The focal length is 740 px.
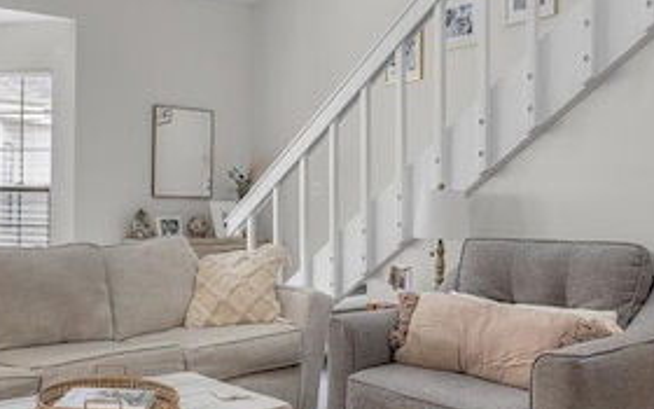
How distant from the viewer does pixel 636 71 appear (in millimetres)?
3433

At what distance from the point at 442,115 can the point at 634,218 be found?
36.9 inches

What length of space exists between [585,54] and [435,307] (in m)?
1.29

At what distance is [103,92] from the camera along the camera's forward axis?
18.1ft

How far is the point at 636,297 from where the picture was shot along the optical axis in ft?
9.99

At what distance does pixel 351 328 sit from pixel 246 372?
654 millimetres

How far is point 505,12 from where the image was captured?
187 inches

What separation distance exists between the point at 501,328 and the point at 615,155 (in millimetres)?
1090

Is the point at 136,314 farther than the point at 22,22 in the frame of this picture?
No

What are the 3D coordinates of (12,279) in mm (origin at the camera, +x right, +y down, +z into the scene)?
(-1379, 332, 3039)

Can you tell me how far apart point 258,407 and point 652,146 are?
2.05m

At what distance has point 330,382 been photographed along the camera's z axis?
118 inches

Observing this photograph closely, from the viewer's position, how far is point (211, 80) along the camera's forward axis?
20.5ft

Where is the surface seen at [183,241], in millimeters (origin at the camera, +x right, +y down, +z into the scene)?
(-770, 198, 3854)

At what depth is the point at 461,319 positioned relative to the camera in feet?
9.67

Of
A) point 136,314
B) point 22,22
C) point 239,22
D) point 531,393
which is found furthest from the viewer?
point 239,22

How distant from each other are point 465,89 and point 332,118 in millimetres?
1100

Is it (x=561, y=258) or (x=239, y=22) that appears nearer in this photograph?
(x=561, y=258)

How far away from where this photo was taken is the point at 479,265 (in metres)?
3.41

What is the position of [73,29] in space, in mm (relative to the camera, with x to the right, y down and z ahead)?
(-1931, -1349, 5356)

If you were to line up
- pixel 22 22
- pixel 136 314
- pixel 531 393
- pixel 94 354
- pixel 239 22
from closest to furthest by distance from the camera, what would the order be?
pixel 531 393
pixel 94 354
pixel 136 314
pixel 22 22
pixel 239 22

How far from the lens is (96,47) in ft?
18.0
